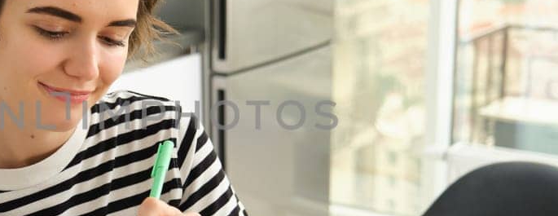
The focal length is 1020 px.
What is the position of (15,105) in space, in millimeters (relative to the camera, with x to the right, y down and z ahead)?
(-288, -3, 1094)

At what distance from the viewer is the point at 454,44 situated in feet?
11.3

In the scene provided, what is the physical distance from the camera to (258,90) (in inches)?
106

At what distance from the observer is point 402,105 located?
11.6 ft

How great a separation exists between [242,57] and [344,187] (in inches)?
47.8

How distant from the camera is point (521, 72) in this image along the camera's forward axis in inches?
132

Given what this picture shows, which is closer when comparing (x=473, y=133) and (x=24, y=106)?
(x=24, y=106)

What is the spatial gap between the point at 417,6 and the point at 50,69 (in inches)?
98.7

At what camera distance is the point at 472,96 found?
11.4 feet

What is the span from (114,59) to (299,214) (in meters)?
1.89

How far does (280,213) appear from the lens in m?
2.84

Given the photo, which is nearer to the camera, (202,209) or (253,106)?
(202,209)

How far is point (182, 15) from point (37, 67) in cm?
156

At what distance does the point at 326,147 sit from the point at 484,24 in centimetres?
72

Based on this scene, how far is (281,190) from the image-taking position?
2.83 m

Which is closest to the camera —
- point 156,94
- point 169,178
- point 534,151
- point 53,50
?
point 53,50

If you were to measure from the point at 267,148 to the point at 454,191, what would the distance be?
2.69ft

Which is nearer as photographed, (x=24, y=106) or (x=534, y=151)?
(x=24, y=106)

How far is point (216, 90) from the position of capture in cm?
261

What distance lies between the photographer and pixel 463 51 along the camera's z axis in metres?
3.44

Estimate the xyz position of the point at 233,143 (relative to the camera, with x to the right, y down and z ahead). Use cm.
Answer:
(-12, 9, 262)

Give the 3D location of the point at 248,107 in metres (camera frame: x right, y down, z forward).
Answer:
(-0.08, 0.00, 2.67)

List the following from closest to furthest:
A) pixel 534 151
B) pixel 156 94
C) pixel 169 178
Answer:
pixel 169 178 → pixel 156 94 → pixel 534 151
